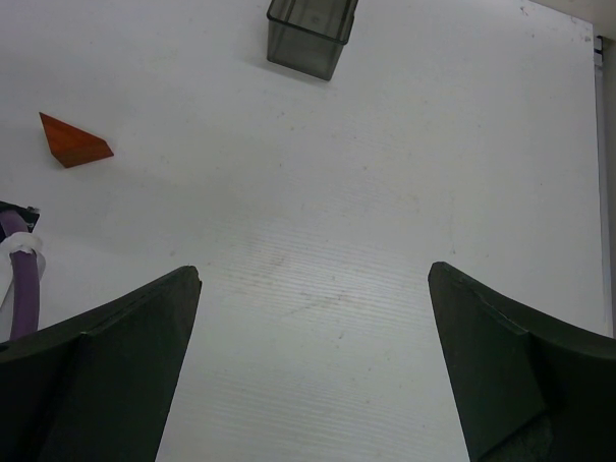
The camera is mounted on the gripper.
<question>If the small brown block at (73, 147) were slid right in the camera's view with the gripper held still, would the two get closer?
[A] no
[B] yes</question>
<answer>[B]</answer>
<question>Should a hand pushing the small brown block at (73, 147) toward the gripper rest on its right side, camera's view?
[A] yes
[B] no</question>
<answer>[B]</answer>
